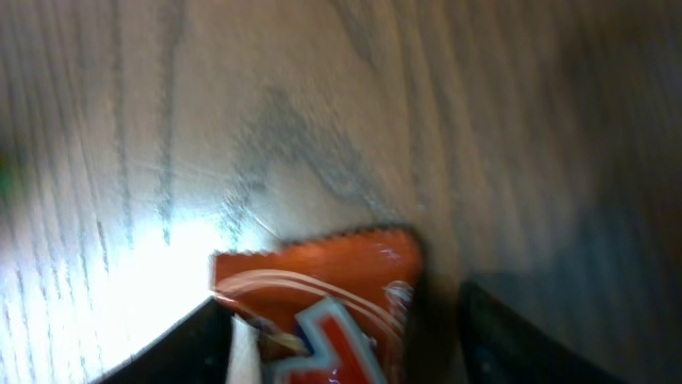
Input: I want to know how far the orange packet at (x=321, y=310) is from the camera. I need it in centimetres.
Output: 8.4
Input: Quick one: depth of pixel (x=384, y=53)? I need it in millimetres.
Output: 106
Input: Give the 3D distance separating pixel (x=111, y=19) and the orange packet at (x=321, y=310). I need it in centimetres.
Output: 11.9
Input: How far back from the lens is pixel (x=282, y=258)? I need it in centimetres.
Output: 9.0
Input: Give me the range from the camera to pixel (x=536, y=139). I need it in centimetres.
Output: 9.9
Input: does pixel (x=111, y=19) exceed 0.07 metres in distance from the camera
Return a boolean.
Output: True
